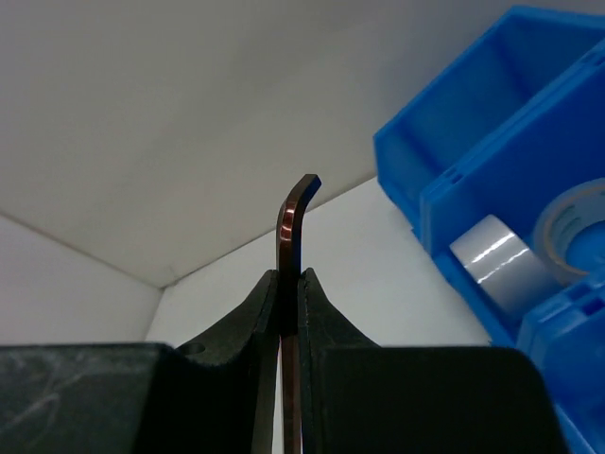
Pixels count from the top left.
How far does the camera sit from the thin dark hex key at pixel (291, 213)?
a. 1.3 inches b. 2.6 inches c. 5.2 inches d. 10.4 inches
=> c. 5.2 inches
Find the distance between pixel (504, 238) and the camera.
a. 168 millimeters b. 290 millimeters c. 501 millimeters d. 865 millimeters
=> b. 290 millimeters
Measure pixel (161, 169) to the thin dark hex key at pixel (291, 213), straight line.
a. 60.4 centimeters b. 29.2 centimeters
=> a. 60.4 centimeters
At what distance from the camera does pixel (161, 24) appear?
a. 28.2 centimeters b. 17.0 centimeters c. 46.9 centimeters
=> c. 46.9 centimeters
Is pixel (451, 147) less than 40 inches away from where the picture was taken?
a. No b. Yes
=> b. Yes
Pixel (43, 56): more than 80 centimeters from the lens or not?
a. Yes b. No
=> b. No
